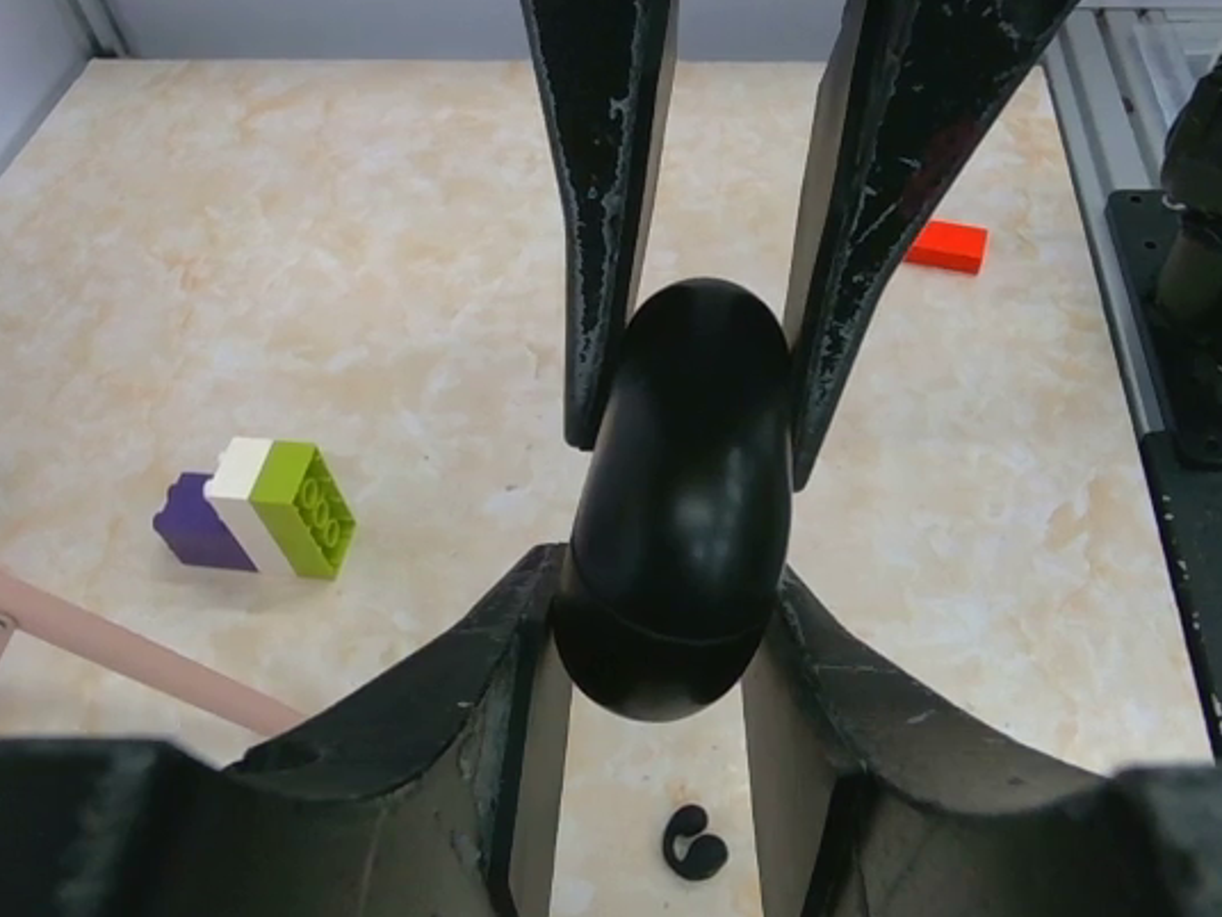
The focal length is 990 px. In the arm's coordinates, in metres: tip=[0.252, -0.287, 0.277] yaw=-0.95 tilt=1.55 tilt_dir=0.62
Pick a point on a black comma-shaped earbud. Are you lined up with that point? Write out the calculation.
Black comma-shaped earbud: at (696, 858)
Where the gripper would land if lowered straight down: (649, 574)
Gap right in the picture ≈ -0.008 m, after correcting for the viewing angle (in raw pixels, the point is right of the landing spot)
Gap up in the picture ≈ 0.032 m, after correcting for the viewing angle (in raw pixels, the point is below the landing spot)
Picture right, in the arm's axes = (cos(yaw), sin(yaw)) = (cos(-0.95), sin(-0.95)) = (0.582, -0.813)
Picture up, in the arm's axes = (-sin(yaw), cos(yaw)) = (0.813, 0.582)
Move = gap right × picture right + gap up × picture up = -0.008 × (0.582, -0.813) + 0.032 × (0.813, 0.582) = (0.021, 0.025) m
Target = tip + move = (0.252, -0.287) + (0.021, 0.025) = (0.273, -0.262) m
Length of the move = √(0.021² + 0.025²) = 0.033 m
Lined up (within 0.02 m)? 0.033 ≥ 0.02, so no
